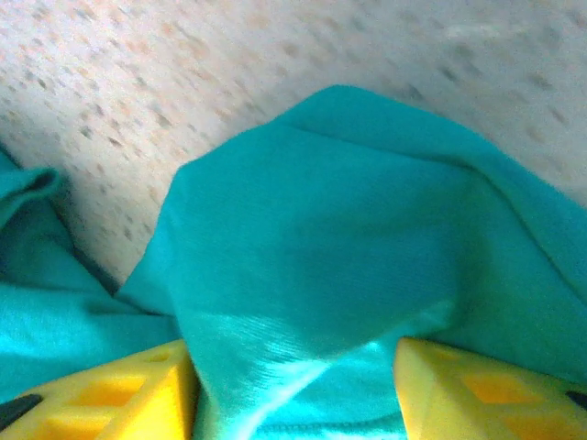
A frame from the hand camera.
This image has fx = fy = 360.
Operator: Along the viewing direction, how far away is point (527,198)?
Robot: It's 6.4cm away.
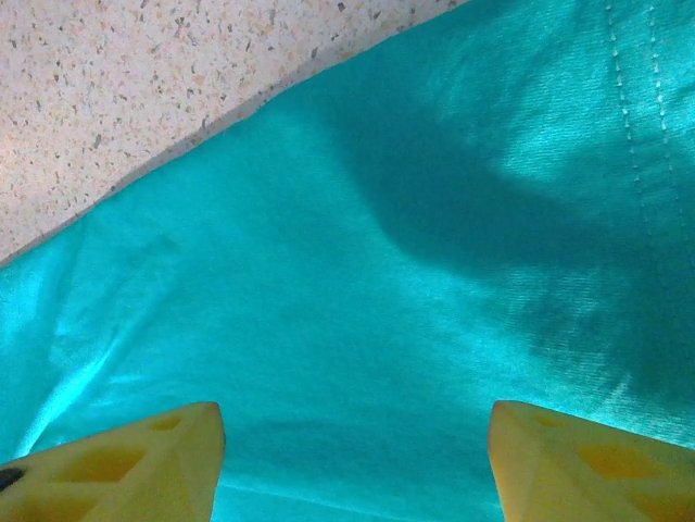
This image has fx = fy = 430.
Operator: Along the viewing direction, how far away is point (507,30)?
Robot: It's 10.0cm away.
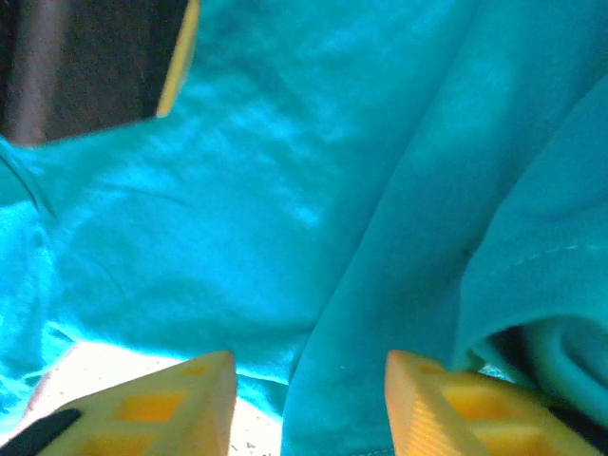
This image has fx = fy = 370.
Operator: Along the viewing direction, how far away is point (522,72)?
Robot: It's 12.1cm away.
